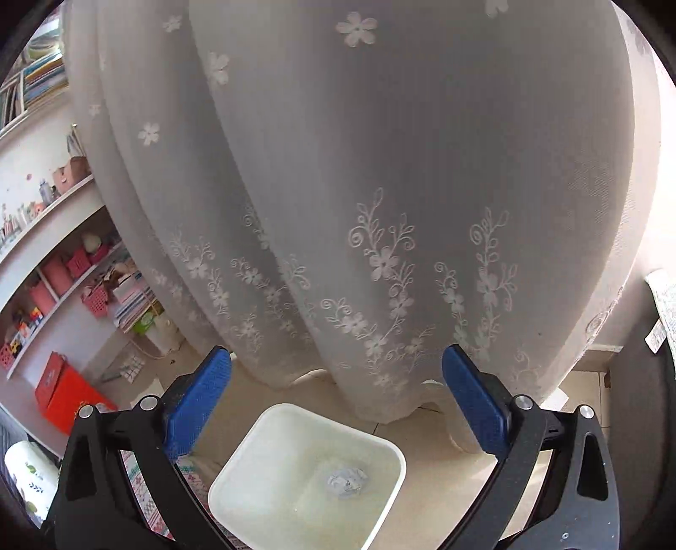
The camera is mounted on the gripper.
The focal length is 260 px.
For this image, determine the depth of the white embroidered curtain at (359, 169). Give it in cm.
24.1 centimeters
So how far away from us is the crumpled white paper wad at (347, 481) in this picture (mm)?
433 millimeters
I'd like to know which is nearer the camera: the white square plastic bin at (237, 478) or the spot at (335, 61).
the spot at (335, 61)
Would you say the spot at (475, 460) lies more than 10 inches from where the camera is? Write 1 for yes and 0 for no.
1
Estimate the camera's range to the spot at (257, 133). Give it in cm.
20.7 centimeters
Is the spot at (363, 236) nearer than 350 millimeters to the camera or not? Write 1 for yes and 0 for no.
1
